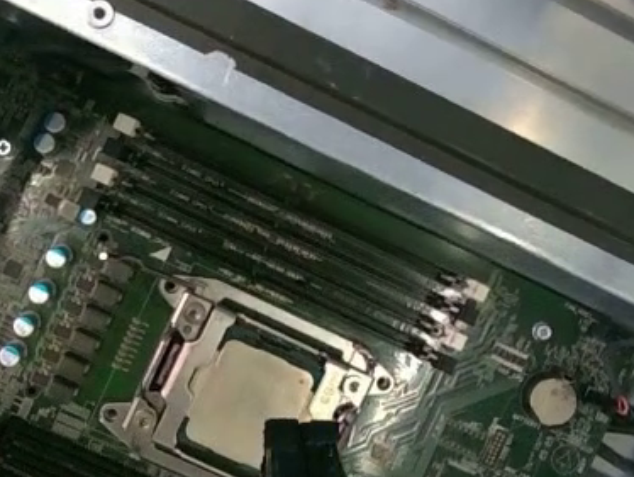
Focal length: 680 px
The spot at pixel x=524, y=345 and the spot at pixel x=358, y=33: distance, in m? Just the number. 0.150
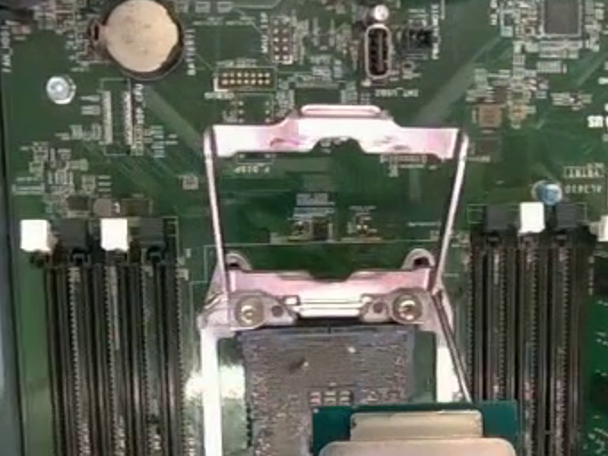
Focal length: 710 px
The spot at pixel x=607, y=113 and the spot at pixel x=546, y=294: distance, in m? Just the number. 0.059
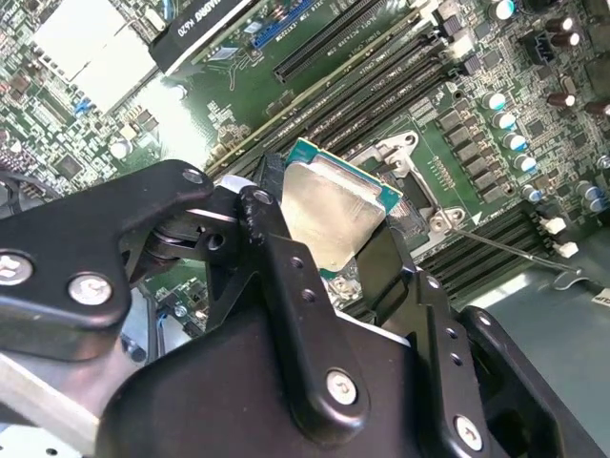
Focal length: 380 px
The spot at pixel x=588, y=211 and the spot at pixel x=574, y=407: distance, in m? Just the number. 0.115
